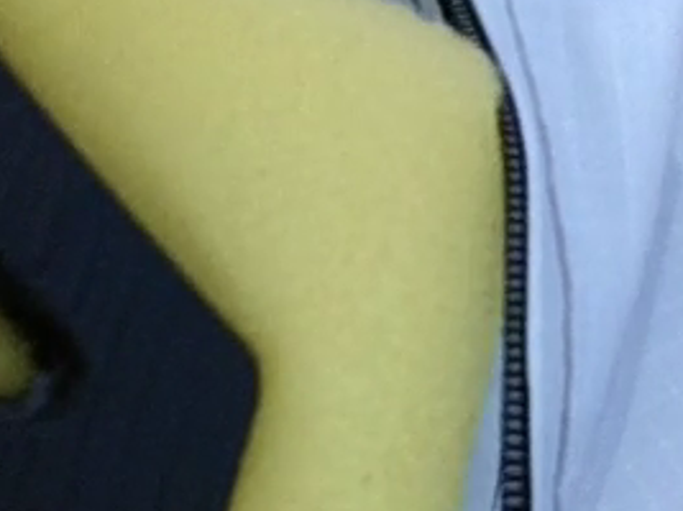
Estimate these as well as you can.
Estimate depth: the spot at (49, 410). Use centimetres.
5.4cm
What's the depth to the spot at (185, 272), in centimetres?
6.5cm
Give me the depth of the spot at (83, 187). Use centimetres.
5.6cm
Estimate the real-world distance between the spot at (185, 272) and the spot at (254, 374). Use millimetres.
9mm
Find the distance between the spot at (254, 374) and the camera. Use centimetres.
6.5cm
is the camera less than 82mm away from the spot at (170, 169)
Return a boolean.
true
